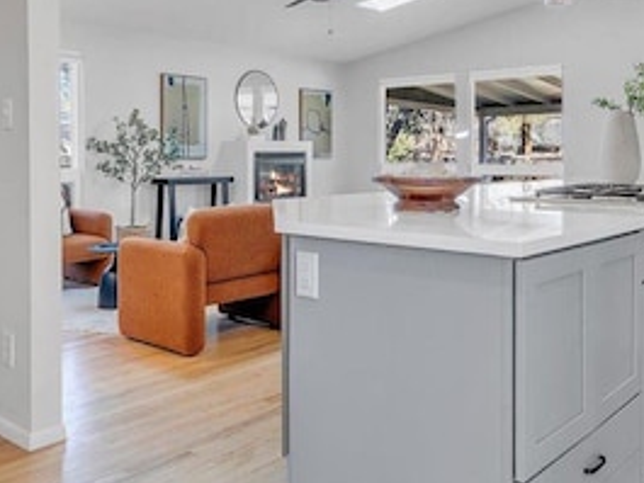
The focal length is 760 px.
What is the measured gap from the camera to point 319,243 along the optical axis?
1.80 m

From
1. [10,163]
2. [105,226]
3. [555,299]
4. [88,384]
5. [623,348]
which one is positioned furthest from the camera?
[105,226]

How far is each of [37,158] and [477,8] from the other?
6.39m

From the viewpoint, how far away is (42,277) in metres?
2.67

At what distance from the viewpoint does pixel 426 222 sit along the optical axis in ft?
6.00

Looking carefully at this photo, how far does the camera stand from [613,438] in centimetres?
192

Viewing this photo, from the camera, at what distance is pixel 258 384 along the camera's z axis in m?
3.41

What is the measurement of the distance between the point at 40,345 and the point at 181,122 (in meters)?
5.24

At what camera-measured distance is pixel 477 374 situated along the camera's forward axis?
1535 mm

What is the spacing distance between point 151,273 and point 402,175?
2.20 meters

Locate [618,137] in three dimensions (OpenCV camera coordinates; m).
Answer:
(1.19, -0.43, 3.04)

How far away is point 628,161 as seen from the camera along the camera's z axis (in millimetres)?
3037

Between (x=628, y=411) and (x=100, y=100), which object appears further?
(x=100, y=100)

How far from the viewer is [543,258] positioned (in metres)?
1.56

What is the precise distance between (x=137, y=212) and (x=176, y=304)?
3.69 metres

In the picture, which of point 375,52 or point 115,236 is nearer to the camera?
point 115,236

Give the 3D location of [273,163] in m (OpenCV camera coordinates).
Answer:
(-0.54, -0.88, 8.30)

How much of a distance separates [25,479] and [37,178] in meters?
1.00

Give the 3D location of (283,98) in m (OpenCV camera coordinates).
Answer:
(-0.46, -1.71, 8.79)

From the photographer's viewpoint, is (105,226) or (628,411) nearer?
(628,411)

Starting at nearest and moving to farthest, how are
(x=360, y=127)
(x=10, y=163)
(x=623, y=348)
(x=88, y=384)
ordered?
(x=623, y=348), (x=10, y=163), (x=88, y=384), (x=360, y=127)

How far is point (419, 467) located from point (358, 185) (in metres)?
8.18

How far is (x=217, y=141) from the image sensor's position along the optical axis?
8129 mm
